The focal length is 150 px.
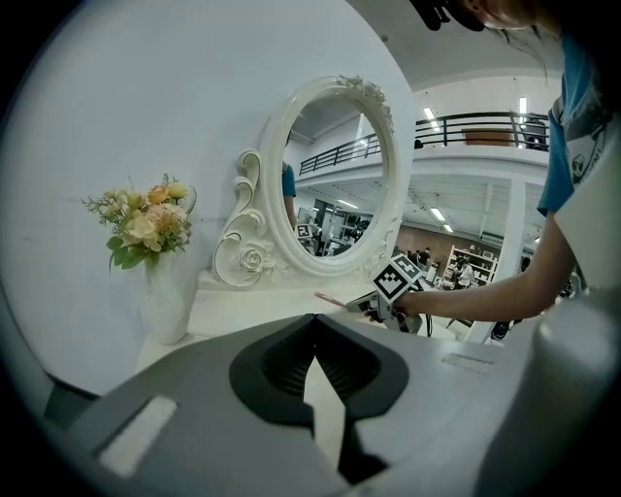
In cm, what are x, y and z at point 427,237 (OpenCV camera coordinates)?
(399.7, -31.5, 434.0)

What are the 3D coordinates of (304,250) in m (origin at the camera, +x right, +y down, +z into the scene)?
(-0.023, 0.012, 0.396)

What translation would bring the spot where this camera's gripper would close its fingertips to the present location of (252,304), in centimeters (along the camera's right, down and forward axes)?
(-14.4, 7.8, 19.6)

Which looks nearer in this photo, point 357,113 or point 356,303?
point 356,303

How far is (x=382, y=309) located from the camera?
0.926 feet

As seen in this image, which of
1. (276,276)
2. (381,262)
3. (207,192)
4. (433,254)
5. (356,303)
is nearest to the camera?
(207,192)

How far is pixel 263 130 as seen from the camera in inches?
11.22

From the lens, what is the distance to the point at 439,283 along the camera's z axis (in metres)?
4.019

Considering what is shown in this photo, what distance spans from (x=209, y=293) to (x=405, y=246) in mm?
5958

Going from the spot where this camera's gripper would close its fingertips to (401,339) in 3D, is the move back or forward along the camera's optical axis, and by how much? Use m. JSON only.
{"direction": "back", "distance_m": 0.046}

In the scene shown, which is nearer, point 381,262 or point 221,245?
point 221,245

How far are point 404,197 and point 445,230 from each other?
16.797 ft

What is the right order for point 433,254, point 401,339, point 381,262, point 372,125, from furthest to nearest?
point 433,254
point 381,262
point 372,125
point 401,339

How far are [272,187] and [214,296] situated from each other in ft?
0.906

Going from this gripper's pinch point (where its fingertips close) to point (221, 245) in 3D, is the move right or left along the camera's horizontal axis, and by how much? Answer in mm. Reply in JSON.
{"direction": "left", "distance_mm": 202}

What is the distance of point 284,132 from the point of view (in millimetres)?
280

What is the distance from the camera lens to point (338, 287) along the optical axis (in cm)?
50.6

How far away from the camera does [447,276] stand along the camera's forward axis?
382.5 centimetres

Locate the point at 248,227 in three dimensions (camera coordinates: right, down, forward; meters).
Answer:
(-0.142, -0.042, 0.309)

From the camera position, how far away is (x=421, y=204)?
3555 millimetres

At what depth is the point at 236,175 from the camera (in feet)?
0.959

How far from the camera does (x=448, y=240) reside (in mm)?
3854

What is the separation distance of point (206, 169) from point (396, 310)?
0.508 metres

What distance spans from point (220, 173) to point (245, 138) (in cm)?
9.9

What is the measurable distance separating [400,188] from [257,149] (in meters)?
0.585

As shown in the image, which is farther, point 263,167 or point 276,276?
point 276,276

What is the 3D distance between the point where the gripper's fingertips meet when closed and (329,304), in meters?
0.303
